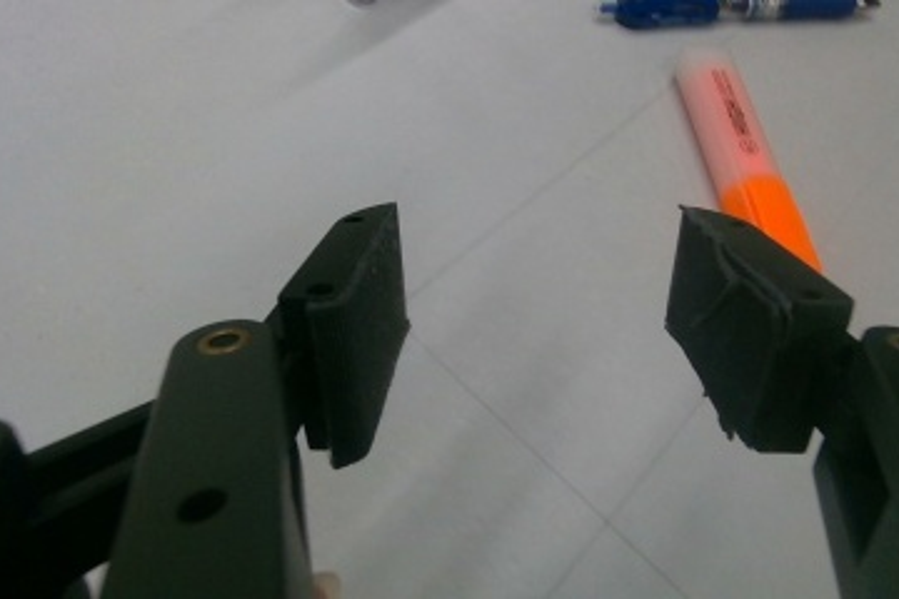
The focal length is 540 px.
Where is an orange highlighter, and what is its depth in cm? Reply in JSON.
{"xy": [752, 193], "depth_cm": 19.4}
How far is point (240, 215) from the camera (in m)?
0.192
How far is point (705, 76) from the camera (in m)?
0.223
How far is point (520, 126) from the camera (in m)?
0.222
